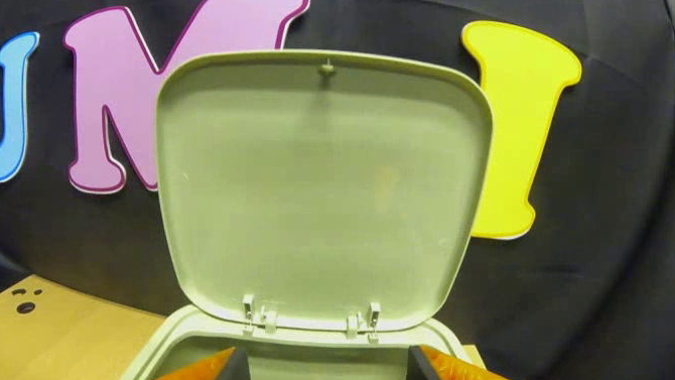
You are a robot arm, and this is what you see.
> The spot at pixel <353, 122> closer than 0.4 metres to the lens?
Yes
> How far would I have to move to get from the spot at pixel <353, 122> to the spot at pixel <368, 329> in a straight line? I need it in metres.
I get 0.15 metres.
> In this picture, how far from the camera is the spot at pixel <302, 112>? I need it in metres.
Maybe 0.16 metres.
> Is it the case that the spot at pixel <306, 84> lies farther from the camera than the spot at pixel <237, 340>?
No
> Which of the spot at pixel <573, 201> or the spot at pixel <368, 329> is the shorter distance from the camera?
That would be the spot at pixel <368, 329>.
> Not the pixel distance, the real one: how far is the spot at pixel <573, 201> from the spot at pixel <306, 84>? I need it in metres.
Somewhere around 0.40 metres.
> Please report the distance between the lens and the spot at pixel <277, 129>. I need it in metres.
Looks like 0.16 metres.
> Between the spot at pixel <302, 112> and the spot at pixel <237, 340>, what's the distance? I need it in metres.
That's roughly 0.17 metres.
